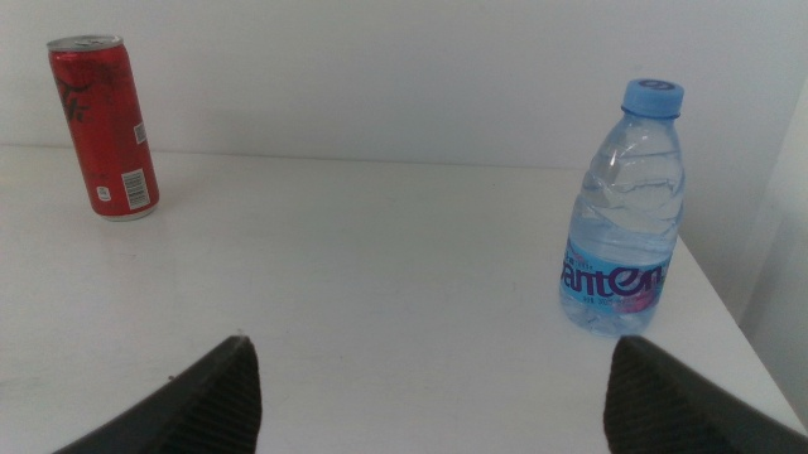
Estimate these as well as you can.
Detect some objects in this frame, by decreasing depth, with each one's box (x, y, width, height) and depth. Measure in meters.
- red soda can: [47, 35, 112, 186]; 0.445 m
- clear plastic water bottle: [559, 79, 125, 258]; 0.347 m

